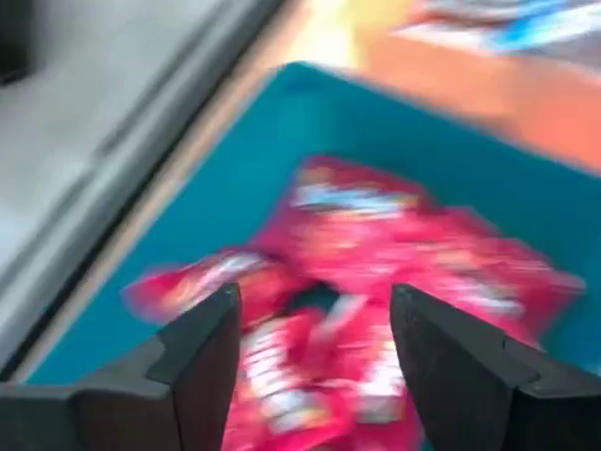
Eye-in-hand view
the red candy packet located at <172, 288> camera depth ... 20.5 cm
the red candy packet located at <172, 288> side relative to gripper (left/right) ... left
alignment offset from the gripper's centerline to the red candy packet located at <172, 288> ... left by 6.5 cm, then down by 4.3 cm
